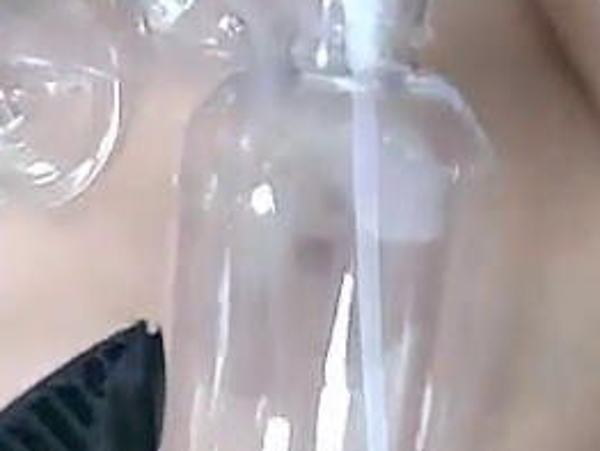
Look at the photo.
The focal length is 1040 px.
What depth would a depth sensor at the camera report for the spot at pixel (85, 120)?
Answer: I'd estimate 18 cm.
What depth would a depth sensor at the camera report for the spot at pixel (488, 195)?
Answer: I'd estimate 16 cm.
What depth would a depth sensor at the camera report for the spot at pixel (578, 431)?
Answer: I'd estimate 17 cm.
What depth would a depth sensor at the camera report for the spot at pixel (147, 271)?
Answer: I'd estimate 18 cm.
What depth would a depth sensor at the camera report for the spot at pixel (111, 282)?
Answer: I'd estimate 18 cm.
What depth would a depth sensor at the camera report for the spot at pixel (95, 191)?
Answer: I'd estimate 18 cm.
Distance of the spot at pixel (520, 312) from the lens?
Answer: Close to 17 cm.
Any idea how far the spot at pixel (147, 271) is from the spot at pixel (578, 431)?
Answer: Somewhere around 8 cm.
